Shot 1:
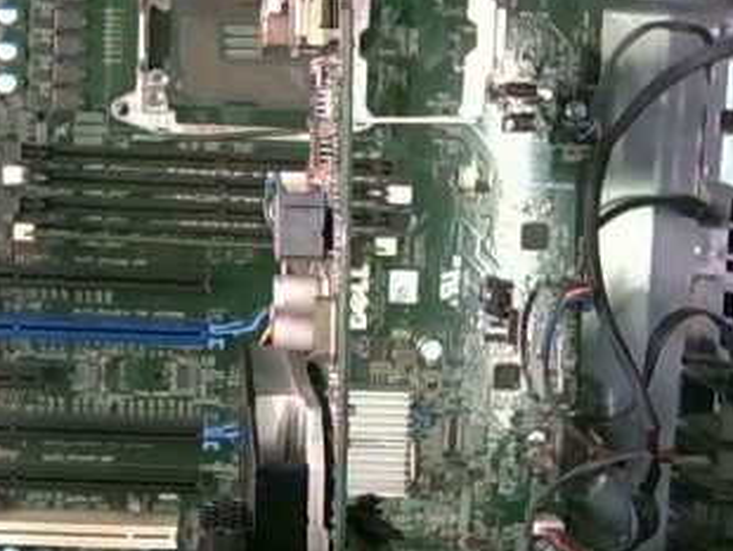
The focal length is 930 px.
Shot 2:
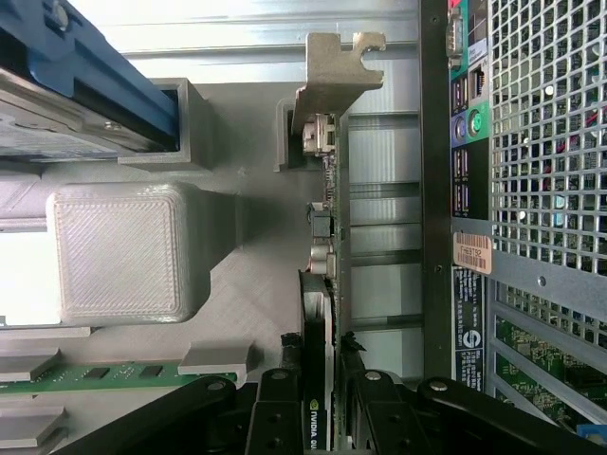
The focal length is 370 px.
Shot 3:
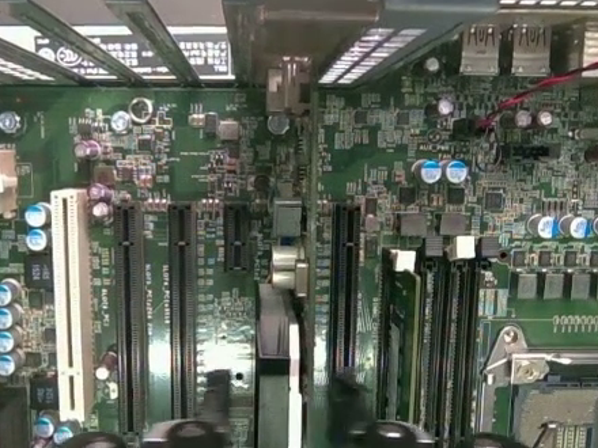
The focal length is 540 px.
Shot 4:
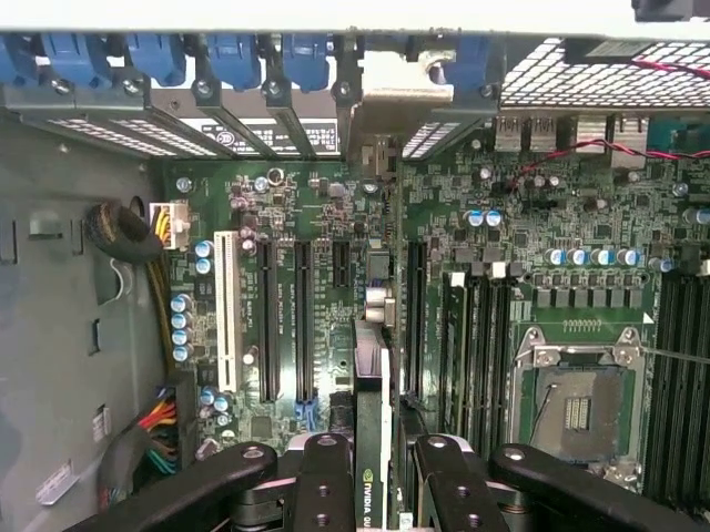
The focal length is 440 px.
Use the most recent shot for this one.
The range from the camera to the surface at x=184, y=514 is 7.9 cm.
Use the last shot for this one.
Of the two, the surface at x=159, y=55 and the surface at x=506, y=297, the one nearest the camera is the surface at x=159, y=55.
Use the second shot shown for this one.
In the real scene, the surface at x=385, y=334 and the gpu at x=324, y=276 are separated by 9.8 cm, point to point.
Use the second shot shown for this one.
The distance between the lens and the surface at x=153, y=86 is 14.6 cm.
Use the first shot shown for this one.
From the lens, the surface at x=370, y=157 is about 37.4 cm away.
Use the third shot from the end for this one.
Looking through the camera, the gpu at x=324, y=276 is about 15.1 cm away.
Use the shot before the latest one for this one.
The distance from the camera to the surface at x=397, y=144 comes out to 20.6 cm.
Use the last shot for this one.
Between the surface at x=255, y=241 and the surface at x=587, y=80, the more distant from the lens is the surface at x=255, y=241.
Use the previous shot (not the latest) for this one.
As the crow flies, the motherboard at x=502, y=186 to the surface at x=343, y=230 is 6.4 cm.
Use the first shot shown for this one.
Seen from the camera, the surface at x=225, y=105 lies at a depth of 36.3 cm.
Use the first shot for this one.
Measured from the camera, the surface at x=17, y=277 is 35.6 cm away.
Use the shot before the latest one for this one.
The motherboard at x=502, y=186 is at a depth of 21.1 cm.
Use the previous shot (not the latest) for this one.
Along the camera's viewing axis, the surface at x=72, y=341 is 19.3 cm out.
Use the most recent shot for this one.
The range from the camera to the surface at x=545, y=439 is 25.2 cm.
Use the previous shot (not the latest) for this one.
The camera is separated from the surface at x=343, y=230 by 20.5 cm.
